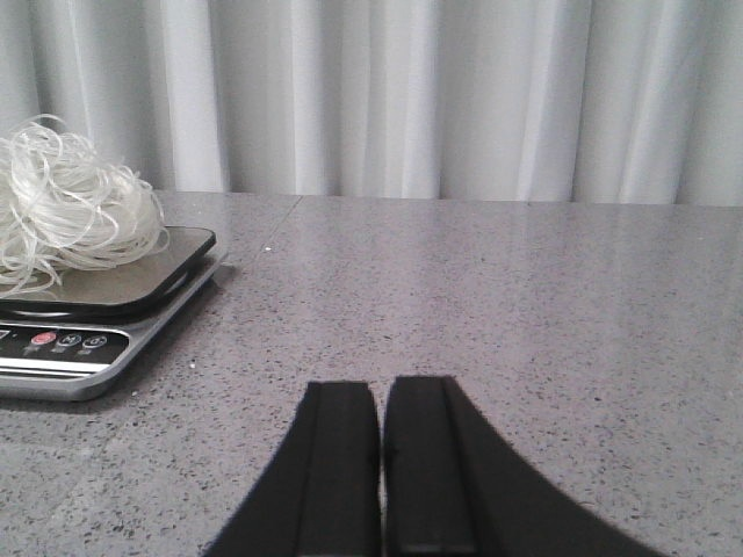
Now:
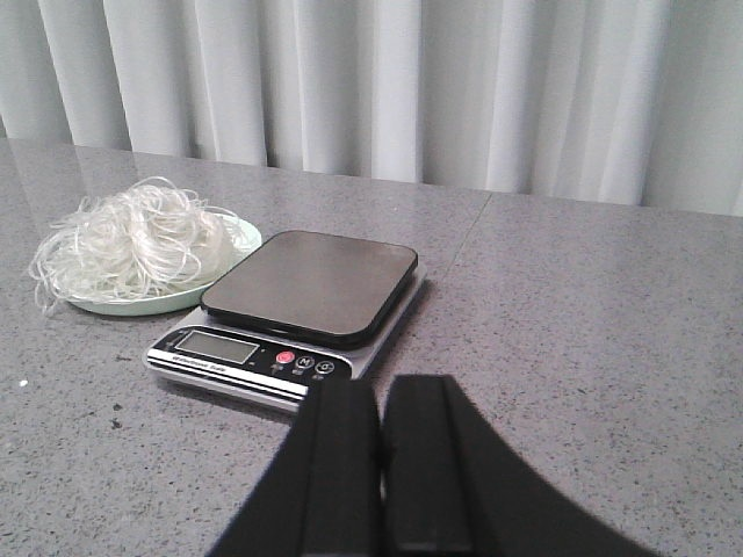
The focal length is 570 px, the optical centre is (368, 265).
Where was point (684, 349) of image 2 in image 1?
[478, 297]
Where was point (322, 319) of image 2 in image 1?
[93, 293]
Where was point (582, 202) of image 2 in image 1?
[386, 200]
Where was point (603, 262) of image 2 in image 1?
[405, 241]
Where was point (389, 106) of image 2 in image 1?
[187, 113]
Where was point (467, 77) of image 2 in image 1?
[265, 84]
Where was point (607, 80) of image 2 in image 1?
[395, 84]
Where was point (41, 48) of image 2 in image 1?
out of view
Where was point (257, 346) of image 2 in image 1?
[6, 332]
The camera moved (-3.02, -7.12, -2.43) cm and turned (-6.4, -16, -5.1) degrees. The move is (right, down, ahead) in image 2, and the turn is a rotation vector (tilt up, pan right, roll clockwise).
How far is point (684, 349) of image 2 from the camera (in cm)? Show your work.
Match in image 1: (478, 297)
Lens distortion: small
With the camera's turn undone = (478, 297) rotated by (6.4, 16, 5.1) degrees = (656, 251)
Parallax in y = 251 - 349 = -98 px
Pixels from centre = 251 - 265 = -14 px
Depth = (focal length × move down - pixels from centre × move ahead) / parallax = (570 × (-7.12) - (-14) × (-2.43)) / (-98) = (-4058.4 - 34.02) / (-98) = -4092.42 / (-98) = 41.8 cm
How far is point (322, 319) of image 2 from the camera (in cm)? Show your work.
Match in image 1: (93, 293)
Lens distortion: small
With the camera's turn undone = (93, 293) rotated by (6.4, 16, 5.1) degrees = (271, 213)
Parallax in y = 213 - 319 = -106 px
Pixels from centre = 213 - 265 = -52 px
Depth = (focal length × move down - pixels from centre × move ahead) / parallax = (570 × (-7.12) - (-52) × (-2.43)) / (-106) = (-4058.4 - 126.36) / (-106) = -4184.76 / (-106) = 39.5 cm
